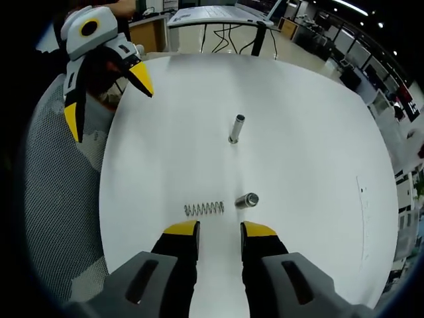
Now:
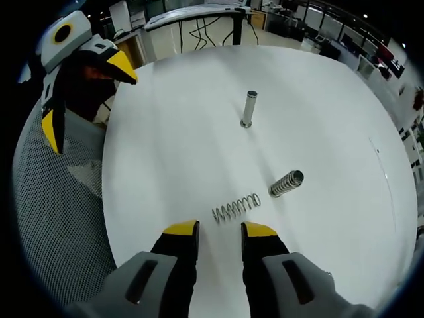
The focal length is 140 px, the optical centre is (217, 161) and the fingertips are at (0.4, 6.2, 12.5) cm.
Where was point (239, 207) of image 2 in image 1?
[206, 209]
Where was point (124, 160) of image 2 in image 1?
[127, 149]
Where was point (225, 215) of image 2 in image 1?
[194, 212]
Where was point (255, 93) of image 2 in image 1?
[243, 117]
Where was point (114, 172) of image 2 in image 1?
[117, 155]
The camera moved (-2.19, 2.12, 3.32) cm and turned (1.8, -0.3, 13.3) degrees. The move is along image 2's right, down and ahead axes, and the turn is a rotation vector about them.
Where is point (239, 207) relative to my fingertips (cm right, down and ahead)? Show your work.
In image 1: (206, 209)
Lens distortion: too large to triangulate
Estimated depth ≈ 14.9 cm
Right of the camera ≈ 2.4 cm
Down from the camera ≈ 5.1 cm
Offset = (right, down, depth) - fingertips = (2.4, 5.1, 14.9) - (0.4, 6.2, 12.5) = (2.0, -1.1, 2.4) cm
Is that point where the fingertips would close? no
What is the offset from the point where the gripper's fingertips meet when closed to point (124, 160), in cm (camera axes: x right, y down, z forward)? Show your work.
In image 1: (127, 149)
Lens distortion: too large to triangulate
Estimated depth ≈ 17.7 cm
Right of the camera ≈ -13.9 cm
Down from the camera ≈ -0.2 cm
Offset = (right, down, depth) - fingertips = (-13.9, -0.2, 17.7) - (0.4, 6.2, 12.5) = (-14.3, -6.4, 5.2) cm
Is that point where the fingertips would close? no
